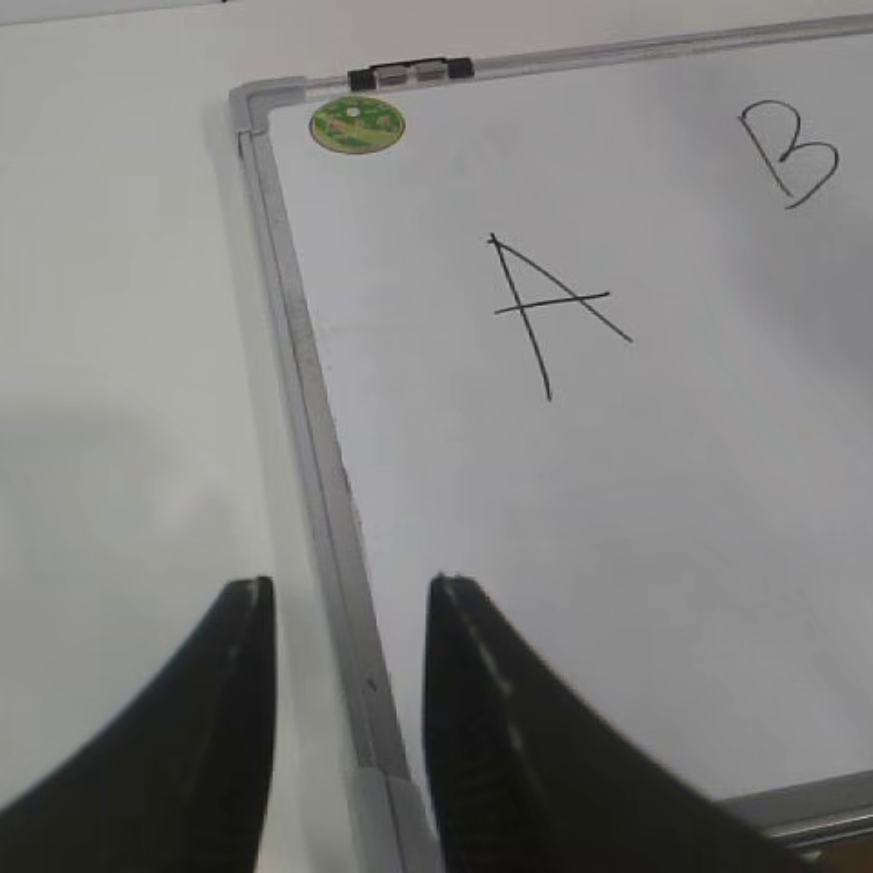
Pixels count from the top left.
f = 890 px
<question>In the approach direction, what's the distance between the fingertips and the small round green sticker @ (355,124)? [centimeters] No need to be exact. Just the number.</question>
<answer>44</answer>
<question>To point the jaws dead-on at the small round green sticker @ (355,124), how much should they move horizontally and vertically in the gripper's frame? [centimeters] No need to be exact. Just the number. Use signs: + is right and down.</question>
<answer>[1, -4]</answer>
